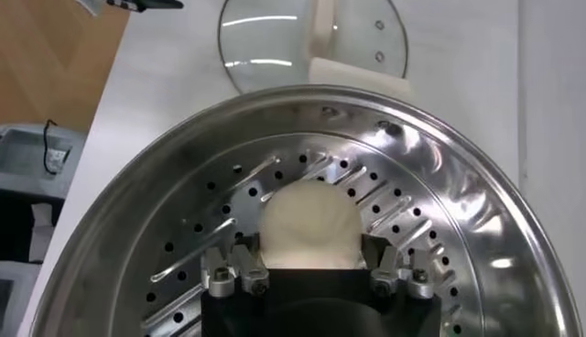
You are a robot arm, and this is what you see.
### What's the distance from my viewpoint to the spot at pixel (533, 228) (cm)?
The depth is 18.3 centimetres.

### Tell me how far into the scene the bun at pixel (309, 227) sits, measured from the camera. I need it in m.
0.222 metres from the camera.

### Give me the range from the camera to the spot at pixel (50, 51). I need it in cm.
Close to 117.4 centimetres.

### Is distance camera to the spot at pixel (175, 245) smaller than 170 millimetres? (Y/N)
N

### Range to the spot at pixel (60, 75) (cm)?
115.6 centimetres from the camera.

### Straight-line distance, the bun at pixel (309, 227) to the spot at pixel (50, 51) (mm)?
Straight line: 1457 millimetres.

